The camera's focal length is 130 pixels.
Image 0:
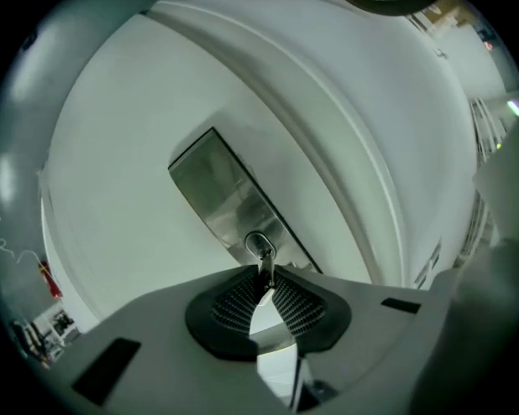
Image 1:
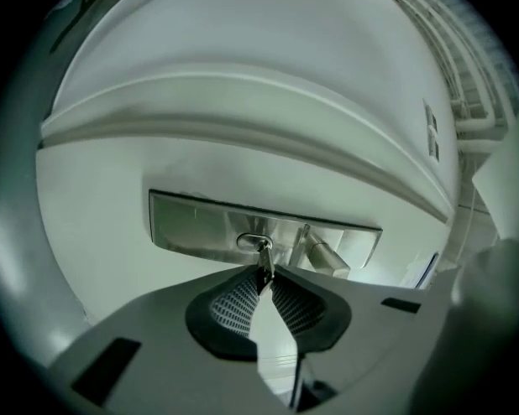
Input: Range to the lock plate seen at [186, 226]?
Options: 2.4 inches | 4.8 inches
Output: 4.8 inches
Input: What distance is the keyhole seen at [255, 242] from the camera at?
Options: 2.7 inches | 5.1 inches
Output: 5.1 inches
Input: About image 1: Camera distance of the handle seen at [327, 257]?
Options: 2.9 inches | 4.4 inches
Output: 4.4 inches
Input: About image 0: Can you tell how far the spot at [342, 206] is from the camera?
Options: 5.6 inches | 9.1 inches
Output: 5.6 inches
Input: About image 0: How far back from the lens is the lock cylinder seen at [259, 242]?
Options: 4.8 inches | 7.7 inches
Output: 4.8 inches
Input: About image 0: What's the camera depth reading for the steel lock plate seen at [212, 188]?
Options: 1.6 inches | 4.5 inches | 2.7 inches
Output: 4.5 inches
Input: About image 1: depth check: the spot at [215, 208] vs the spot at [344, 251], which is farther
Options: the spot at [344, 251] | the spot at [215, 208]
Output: the spot at [344, 251]
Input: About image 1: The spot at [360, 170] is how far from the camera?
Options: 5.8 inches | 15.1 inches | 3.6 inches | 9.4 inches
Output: 5.8 inches
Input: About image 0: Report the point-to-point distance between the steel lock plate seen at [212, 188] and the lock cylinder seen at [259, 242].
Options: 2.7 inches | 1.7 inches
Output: 2.7 inches
